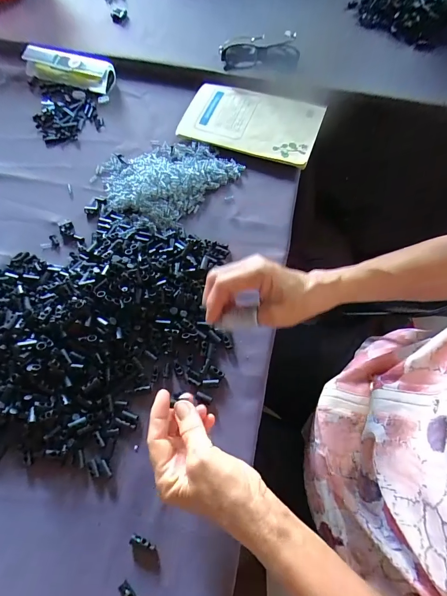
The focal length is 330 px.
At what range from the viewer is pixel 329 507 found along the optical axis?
1.133 feet

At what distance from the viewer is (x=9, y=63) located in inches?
23.44

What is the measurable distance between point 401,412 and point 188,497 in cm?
20.0

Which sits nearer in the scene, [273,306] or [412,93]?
[273,306]

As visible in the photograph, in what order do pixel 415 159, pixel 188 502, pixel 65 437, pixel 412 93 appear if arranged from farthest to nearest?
pixel 412 93, pixel 415 159, pixel 65 437, pixel 188 502

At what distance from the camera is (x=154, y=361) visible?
14.73 inches

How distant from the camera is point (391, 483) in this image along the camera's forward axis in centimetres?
28.0

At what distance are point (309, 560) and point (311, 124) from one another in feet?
1.820

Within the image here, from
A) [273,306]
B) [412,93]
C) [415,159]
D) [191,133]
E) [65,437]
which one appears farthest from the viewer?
[412,93]

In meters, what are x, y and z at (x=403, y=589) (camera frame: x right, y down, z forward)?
(0.160, 0.260, 0.292)

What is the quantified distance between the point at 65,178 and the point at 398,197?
631 millimetres

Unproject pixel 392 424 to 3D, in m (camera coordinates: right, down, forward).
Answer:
(0.154, 0.115, 0.298)

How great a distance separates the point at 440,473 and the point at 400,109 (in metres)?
0.532

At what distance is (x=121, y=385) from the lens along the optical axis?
36.0cm

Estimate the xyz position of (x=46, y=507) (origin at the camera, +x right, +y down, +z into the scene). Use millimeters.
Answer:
(-177, 209, 328)

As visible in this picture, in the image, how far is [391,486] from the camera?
280 mm

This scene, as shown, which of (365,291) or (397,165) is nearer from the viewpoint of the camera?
(365,291)

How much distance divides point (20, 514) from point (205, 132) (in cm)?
53.3

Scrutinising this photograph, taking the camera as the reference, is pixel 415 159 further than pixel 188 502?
Yes

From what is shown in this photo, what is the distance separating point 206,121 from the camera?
529mm

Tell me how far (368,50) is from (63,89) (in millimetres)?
554

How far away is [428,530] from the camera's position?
0.794ft

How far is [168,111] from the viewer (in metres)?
0.574
